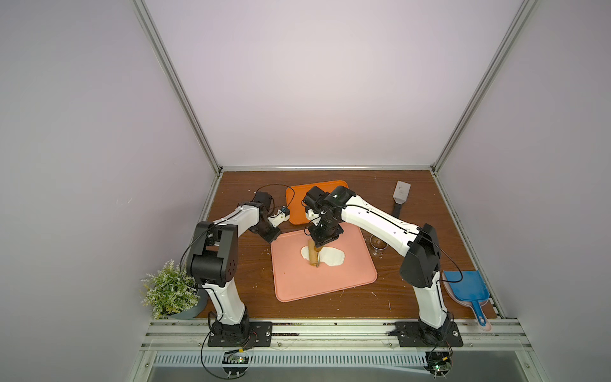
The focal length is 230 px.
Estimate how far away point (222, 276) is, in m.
0.498
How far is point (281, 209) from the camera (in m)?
0.913
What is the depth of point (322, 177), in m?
1.209
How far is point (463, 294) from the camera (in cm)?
81.7
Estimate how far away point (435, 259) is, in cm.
53.6
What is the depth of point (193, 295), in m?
0.705
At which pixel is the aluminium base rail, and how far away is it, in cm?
(186, 342), 74.6 cm
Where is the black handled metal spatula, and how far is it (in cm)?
(400, 195), 112.4 cm
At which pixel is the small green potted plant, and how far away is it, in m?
(169, 292), 0.675 m
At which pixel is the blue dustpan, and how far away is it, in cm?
(473, 292), 82.1 cm
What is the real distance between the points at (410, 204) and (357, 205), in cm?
62.3
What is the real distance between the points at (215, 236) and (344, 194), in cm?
33.5
